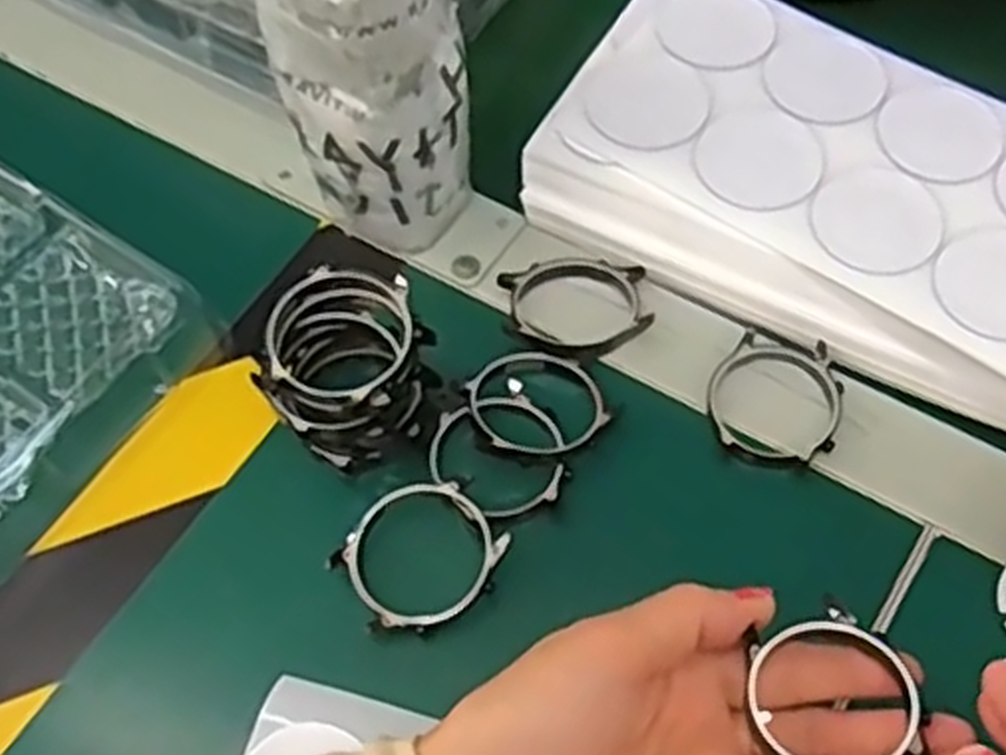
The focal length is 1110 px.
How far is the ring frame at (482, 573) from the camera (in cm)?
35.5
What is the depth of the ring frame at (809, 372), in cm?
38.7
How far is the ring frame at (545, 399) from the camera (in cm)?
37.9
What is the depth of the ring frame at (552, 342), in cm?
40.1
